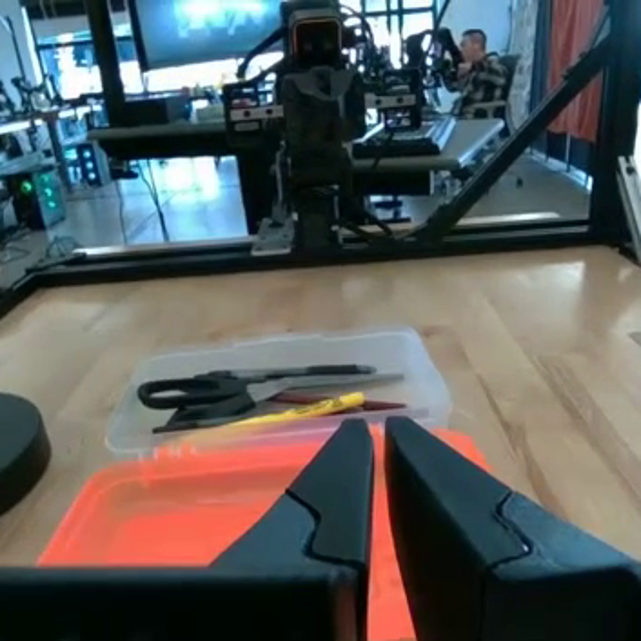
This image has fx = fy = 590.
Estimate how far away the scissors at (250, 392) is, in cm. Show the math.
Actual span ≈ 16.8 cm
Edge pixels: (153, 408), (374, 372)
Span in pixels = √((374 - 153)² + (408 - 372)²) = 224 px
Distance = focal length · actual span / span in pixels = 590 · 16.8 / 224 = 44.2 cm
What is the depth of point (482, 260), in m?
0.722
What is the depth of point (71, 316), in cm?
67.4
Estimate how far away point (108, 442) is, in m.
0.418
